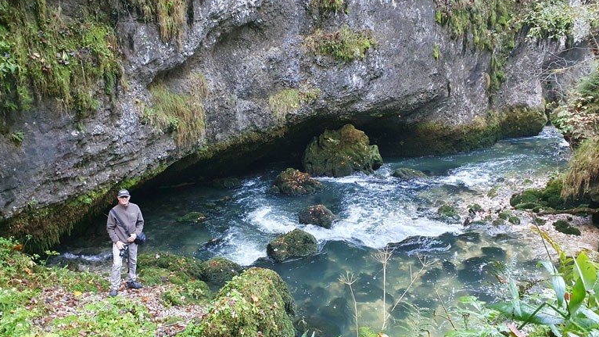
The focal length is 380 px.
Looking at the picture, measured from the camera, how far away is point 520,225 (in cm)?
1055

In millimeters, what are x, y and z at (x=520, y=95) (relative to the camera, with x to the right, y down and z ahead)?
(11568, -3850, 20044)

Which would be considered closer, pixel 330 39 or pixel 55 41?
pixel 55 41

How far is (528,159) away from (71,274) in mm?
17127

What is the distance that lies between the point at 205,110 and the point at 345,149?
701cm

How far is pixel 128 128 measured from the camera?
29.7ft

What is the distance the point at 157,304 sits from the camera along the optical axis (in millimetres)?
5631

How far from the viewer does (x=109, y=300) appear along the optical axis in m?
5.13

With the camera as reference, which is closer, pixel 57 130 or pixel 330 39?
pixel 57 130

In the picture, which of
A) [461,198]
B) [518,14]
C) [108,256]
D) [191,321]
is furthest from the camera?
[518,14]

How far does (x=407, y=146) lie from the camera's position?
18935 mm

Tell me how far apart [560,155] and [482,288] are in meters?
12.0

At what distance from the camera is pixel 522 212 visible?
442 inches

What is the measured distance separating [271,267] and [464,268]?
442 cm

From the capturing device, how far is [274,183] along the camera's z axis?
48.4 feet

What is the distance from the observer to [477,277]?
8.23 m

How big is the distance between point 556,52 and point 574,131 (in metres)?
13.2

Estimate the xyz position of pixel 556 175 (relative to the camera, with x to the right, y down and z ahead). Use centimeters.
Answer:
(793, 22, 1182)

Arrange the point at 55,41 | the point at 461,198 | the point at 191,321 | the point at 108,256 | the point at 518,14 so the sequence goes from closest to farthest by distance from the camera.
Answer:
the point at 191,321 < the point at 55,41 < the point at 108,256 < the point at 461,198 < the point at 518,14

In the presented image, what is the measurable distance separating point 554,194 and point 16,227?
44.4 ft

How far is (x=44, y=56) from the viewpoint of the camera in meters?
7.15

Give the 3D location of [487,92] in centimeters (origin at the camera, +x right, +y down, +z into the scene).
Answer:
(958, -386, 1947)
